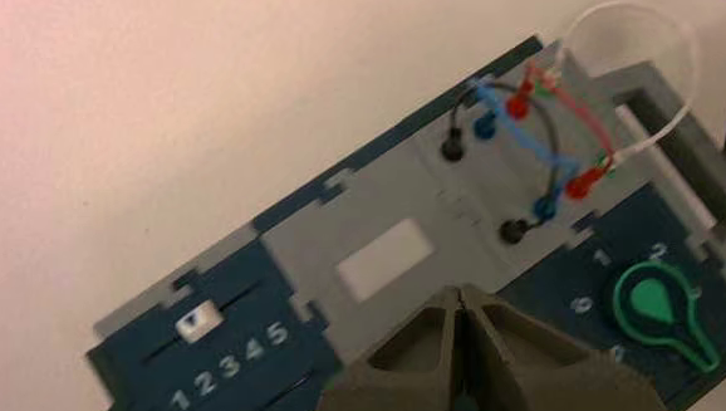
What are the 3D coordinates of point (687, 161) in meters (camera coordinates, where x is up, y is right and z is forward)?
(0.026, 0.191, 0.302)

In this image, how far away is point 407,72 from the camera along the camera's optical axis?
0.41 meters

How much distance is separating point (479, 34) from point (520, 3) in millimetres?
43

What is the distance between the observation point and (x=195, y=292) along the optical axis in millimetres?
306

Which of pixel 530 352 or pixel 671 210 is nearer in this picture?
pixel 530 352

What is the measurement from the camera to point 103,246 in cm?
41.0

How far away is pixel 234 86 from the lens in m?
0.42

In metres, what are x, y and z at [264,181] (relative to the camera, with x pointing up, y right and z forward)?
(0.017, -0.071, 0.409)

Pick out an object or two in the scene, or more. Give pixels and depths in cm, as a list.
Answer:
- box [393, 273]: 29.9 cm

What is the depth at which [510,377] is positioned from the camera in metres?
0.08

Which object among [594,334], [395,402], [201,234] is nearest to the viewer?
[395,402]

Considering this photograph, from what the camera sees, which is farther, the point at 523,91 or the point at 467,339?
the point at 523,91

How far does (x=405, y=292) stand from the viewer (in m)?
0.30

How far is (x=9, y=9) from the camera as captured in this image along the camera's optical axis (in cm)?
45.2

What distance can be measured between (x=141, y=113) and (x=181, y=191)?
69 mm

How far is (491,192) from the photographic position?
30.4 cm

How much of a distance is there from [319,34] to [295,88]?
47 mm
